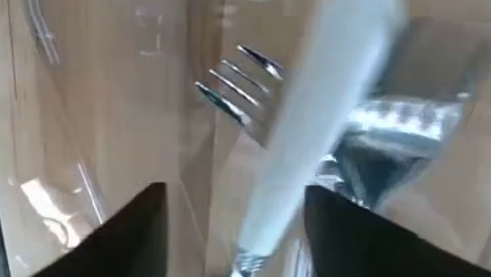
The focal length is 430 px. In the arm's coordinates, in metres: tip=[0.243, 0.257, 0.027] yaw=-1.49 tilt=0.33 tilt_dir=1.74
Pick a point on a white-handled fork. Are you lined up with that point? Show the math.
White-handled fork: at (311, 141)
Spot straight below the gripper: (264, 164)
Offset right in the image ≈ 0.013 m
Offset up in the image ≈ 0.011 m
Image right, in the arm's axes = (cos(yaw), sin(yaw)) = (cos(-1.49), sin(-1.49)) = (0.081, -0.997)
Image up, in the arm's axes = (-sin(yaw), cos(yaw)) = (0.997, 0.081)
Move = offset right × image right + offset up × image up = 0.013 × (0.081, -0.997) + 0.011 × (0.997, 0.081) = (0.012, -0.012) m
Goal = tip + move = (0.243, 0.257) + (0.012, -0.012) = (0.255, 0.245) m
Length of the move = √(0.012² + (-0.012)²) = 0.017 m
Lined up (within 0.02 m)? 0.017 < 0.02, so yes
